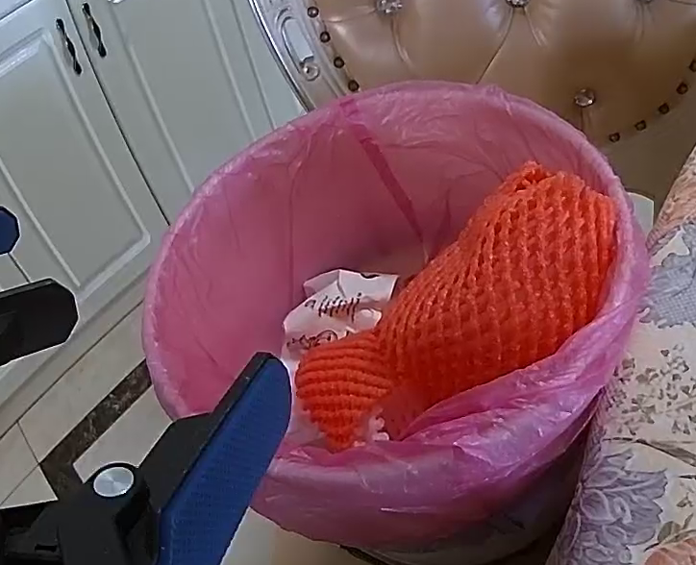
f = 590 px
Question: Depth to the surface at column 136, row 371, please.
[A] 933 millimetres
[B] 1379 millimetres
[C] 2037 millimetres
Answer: [B]

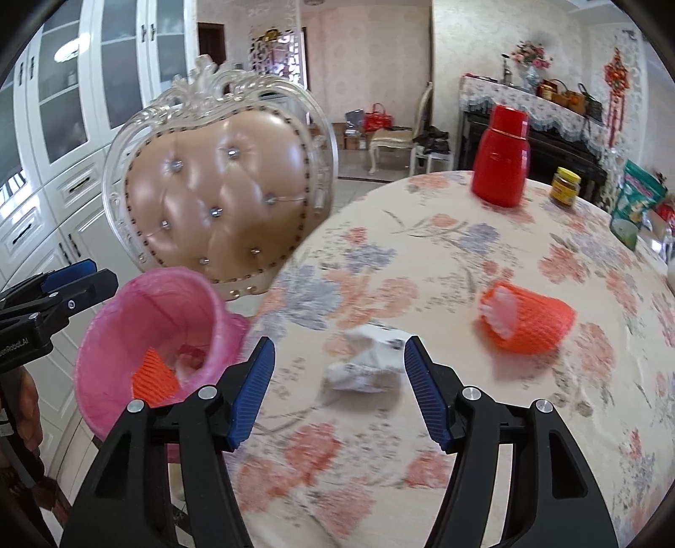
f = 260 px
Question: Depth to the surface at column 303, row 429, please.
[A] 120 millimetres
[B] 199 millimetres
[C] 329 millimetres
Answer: [B]

